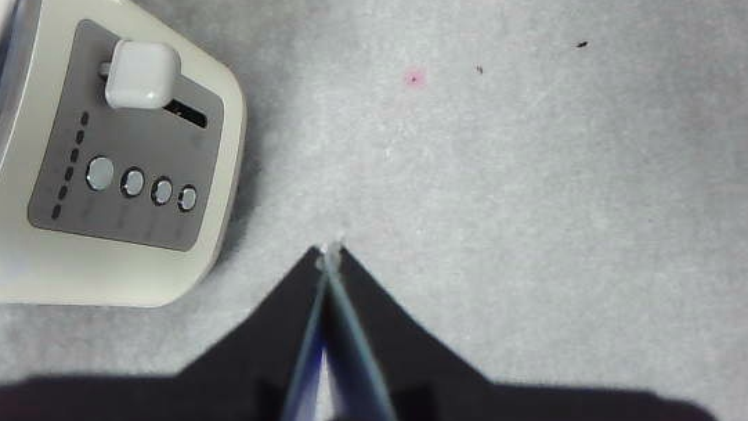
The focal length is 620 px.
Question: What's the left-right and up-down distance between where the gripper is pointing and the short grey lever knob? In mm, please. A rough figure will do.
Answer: 74 to the left, then 10 up

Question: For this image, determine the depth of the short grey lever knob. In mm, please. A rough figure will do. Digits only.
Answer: 236

